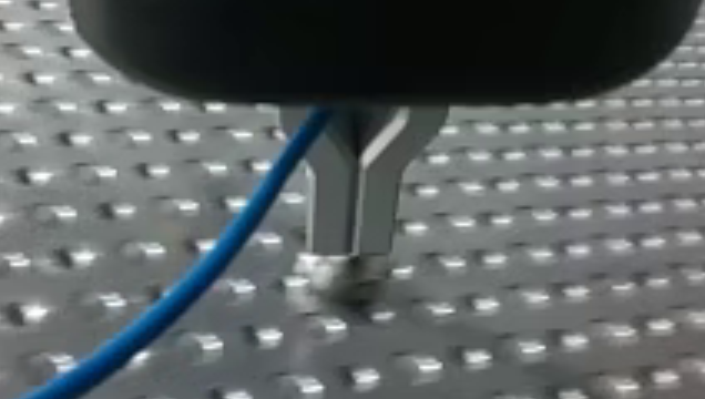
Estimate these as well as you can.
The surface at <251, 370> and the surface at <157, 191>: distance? 57 millimeters
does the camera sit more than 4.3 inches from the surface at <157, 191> yes
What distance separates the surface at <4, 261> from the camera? Roughly 191 millimeters from the viewpoint.
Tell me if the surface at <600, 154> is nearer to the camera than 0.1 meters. no
